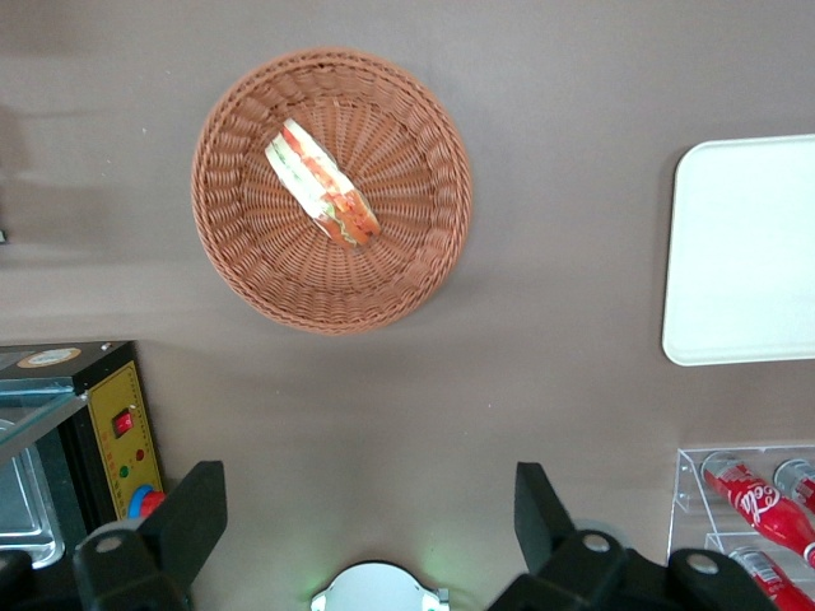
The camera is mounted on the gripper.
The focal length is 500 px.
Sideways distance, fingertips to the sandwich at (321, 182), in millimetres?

My estimate is 77 mm to the left.

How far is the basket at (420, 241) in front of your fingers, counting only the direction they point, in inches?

That'd be 16.6 in.

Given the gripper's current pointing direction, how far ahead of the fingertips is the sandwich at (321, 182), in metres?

0.365 m more.

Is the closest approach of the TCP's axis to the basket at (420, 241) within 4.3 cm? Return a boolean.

false

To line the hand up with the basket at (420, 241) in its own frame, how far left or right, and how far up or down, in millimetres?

Move the gripper 26 mm to the right and 65 mm up.

